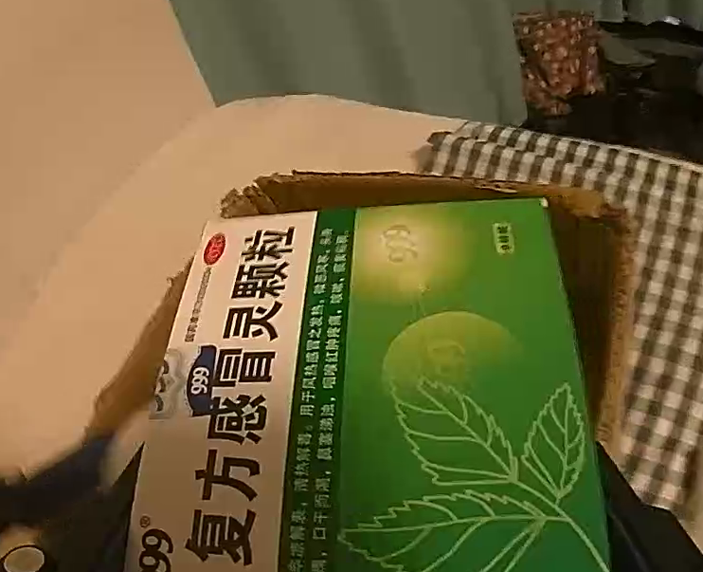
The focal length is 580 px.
**Question:** What's the camera's distance to the surface at <111, 369>?
**Answer:** 45.8 cm.

**Question:** Camera distance of the surface at <226, 26>?
**Answer:** 76.2 cm.

**Question:** Does the camera see the surface at <138, 310> at a greater distance than the surface at <151, 479>? Return a boolean.
**Answer:** True

**Question:** Tell me how far into the scene the surface at <69, 369> sits, measured from the camera.
**Answer:** 47.5 cm.

**Question:** What distance is the surface at <595, 37> from the camera at?
**Answer:** 147.5 cm.

**Question:** Quick one: depth of the surface at <115, 499>?
**Answer:** 9.0 cm.

**Question:** Now find how far the surface at <115, 499> is from the surface at <69, 369>.
**Answer:** 44.0 cm.

